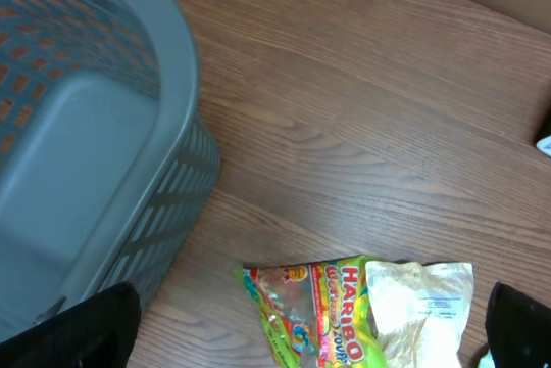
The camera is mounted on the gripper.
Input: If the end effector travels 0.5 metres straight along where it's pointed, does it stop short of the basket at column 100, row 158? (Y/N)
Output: N
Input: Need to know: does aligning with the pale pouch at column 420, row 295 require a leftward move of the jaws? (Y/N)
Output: N
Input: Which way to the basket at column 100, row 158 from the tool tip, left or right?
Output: Left, as far as I can tell.
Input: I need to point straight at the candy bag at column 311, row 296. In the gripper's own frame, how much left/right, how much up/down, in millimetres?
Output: The in-plane displacement from the gripper axis to the candy bag at column 311, row 296 amounts to 2 millimetres to the right and 216 millimetres down.
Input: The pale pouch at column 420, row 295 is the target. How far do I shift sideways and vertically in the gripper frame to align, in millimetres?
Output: It's 128 millimetres to the right and 210 millimetres down in the gripper's frame.
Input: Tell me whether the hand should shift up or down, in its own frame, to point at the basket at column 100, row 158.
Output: For pointing at the basket at column 100, row 158, the required vertical shift in the end effector's frame is down.
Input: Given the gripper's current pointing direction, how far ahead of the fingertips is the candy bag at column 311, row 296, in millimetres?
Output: 221 millimetres along the approach axis.
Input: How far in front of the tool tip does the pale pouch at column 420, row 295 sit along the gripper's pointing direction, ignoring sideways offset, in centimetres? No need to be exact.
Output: 22 centimetres along the approach axis.
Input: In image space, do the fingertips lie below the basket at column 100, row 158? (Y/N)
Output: Y.
